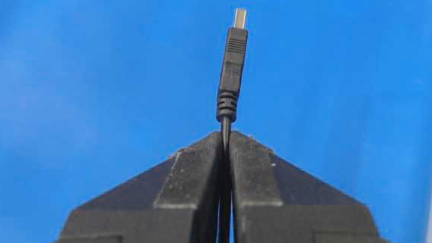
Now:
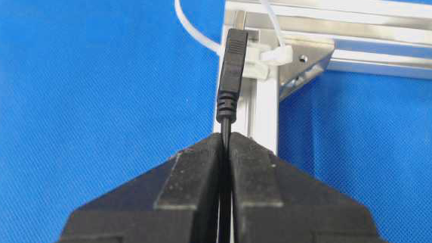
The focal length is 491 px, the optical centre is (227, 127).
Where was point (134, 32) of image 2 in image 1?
[370, 14]
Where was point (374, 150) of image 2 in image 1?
out of view
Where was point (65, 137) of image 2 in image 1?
[310, 93]
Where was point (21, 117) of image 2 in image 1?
[273, 69]
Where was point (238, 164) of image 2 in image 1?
on the gripper
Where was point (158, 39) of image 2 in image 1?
[392, 23]
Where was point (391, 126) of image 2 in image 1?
out of view
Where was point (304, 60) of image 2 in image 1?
out of view
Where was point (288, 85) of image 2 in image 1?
out of view
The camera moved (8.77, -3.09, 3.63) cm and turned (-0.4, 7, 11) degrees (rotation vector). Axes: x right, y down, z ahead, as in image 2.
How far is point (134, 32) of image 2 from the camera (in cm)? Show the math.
In image 1: (370, 14)
Lens distortion: small
Corrected for the turn = (370, 14) rotated by (0.4, -7, -11) degrees = (284, -6)
Parallax in x = 284 − 134 = 150 px
Pixels from centre = 284 − 227 = 57 px
Depth = (focal length × move right − pixels from centre × move ahead) / parallax = (491 × 8.77 − 57 × 3.63) / 150 = (4306.07 − 206.91) / 150 = 4099.16 / 150 = 27.3 cm
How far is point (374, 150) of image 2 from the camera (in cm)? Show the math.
In image 1: out of view, so can't triangulate
Depth by eye ≈ 24.6 cm
